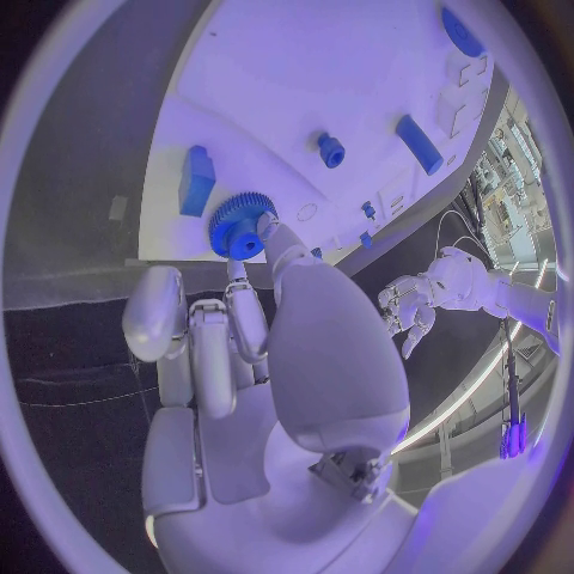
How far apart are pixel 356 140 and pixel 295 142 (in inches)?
1.90

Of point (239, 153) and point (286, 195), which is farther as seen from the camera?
point (286, 195)

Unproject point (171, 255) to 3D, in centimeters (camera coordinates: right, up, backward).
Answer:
(-10.0, 2.3, -12.7)

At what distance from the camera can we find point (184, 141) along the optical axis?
6.2 centimetres

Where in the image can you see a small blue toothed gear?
(242, 226)

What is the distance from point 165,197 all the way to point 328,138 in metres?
0.10

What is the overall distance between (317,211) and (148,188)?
6.14 inches

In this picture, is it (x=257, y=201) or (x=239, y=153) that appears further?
(x=257, y=201)

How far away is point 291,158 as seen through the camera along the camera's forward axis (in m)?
0.09

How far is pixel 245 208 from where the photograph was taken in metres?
0.12

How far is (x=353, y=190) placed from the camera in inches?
6.20

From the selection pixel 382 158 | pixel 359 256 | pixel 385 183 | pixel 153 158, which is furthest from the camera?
pixel 359 256

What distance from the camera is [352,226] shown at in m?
0.24

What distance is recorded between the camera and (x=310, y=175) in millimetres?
104

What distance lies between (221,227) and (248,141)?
0.06m

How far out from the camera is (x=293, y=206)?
14.6cm

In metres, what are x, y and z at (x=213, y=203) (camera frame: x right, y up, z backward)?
(-0.050, 0.049, -0.107)

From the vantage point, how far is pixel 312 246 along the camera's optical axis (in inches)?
9.63
